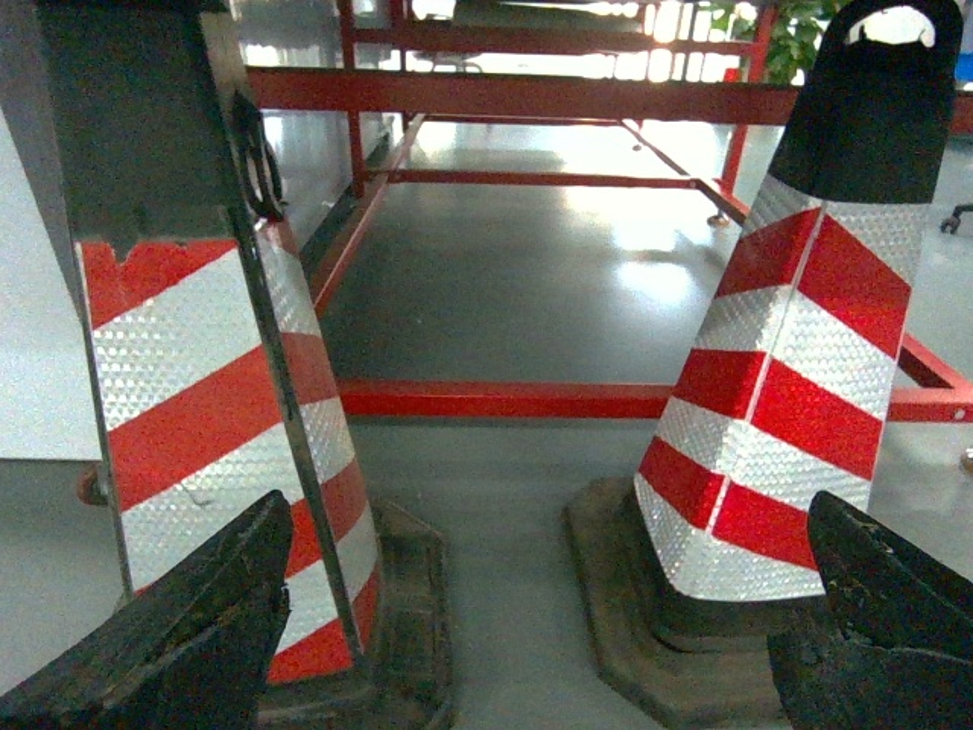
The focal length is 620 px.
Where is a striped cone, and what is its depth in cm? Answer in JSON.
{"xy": [201, 447], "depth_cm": 45.0}
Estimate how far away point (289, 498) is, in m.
0.474
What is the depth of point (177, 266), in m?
0.396
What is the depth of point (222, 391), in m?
0.435
